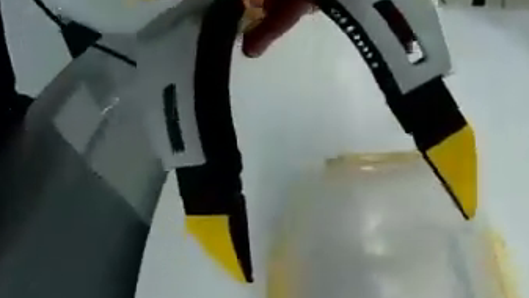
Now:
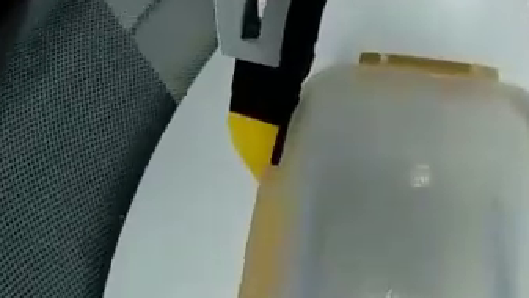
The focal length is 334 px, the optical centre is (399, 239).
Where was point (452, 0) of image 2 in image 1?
[338, 75]
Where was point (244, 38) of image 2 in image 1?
moved
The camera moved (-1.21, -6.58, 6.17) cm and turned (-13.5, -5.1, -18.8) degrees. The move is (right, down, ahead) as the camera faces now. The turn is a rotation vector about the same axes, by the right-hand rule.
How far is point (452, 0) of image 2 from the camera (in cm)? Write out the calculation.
Same point in image 1: (338, 75)
Lens distortion: too large to triangulate
Depth by eye: about 25.5 cm
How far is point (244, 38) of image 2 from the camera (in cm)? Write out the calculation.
Same point in image 1: it moved, so can't triangulate
Depth by eye: about 7.5 cm
